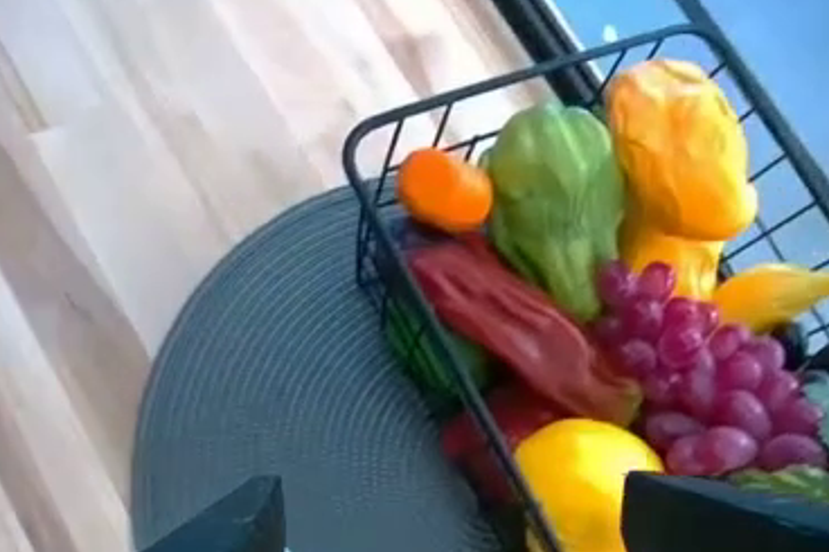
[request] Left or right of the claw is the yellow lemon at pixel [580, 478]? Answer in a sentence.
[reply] To line up with the yellow lemon at pixel [580, 478], the gripper must shift right.
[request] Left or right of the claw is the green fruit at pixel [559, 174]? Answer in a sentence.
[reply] To line up with the green fruit at pixel [559, 174], the gripper must shift right.
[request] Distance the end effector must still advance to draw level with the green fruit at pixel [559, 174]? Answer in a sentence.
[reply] To be level with the green fruit at pixel [559, 174], the gripper must still advance 23.5 centimeters.
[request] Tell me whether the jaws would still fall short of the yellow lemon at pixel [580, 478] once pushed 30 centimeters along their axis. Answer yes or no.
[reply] No
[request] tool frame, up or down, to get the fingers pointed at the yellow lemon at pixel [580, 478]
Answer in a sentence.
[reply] In the tool frame, pointing straight at the yellow lemon at pixel [580, 478] requires the gripper to move down.
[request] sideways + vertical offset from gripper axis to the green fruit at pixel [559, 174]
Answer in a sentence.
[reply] The in-plane displacement from the gripper axis to the green fruit at pixel [559, 174] amounts to 6.3 centimeters right and 2.7 centimeters up.
